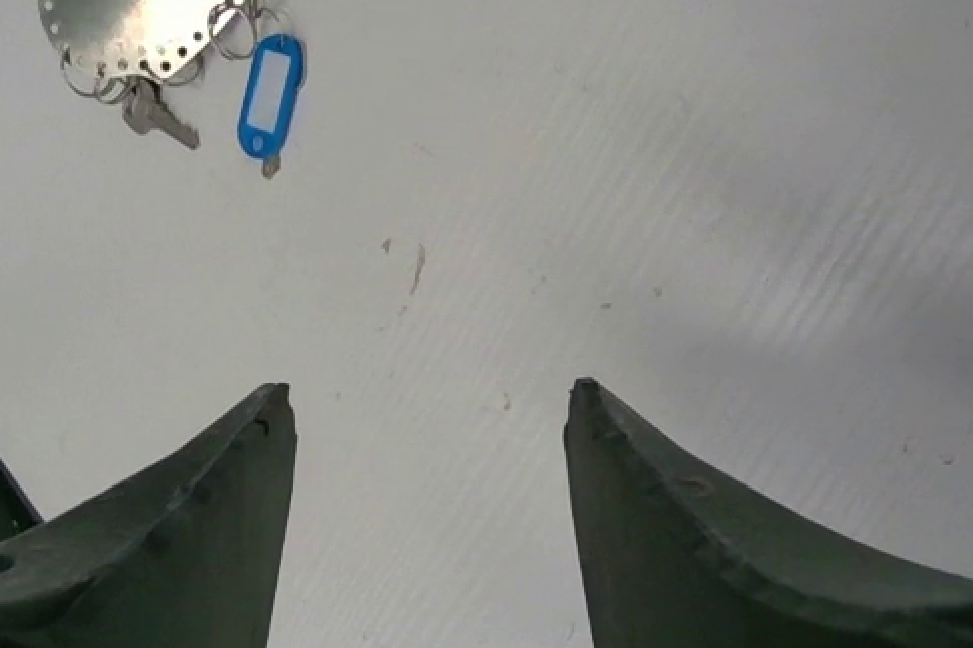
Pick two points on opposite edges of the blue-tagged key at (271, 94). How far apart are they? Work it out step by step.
Physical span ≈ 4.9 cm
Opposite edges: (257, 158), (285, 35)
Span in the image = √((285 - 257)² + (158 - 35)²) = 126 px
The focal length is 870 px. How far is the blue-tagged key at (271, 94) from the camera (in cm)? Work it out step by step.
Distance = focal length · physical span / span in the image = 870 · 4.9 / 126 = 33.8 cm
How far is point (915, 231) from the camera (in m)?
0.216
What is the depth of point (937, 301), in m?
0.213
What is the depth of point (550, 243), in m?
0.274
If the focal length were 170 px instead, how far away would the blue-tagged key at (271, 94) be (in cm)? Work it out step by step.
Distance = focal length · physical span / span in the image = 170 · 4.9 / 126 = 6.6 cm
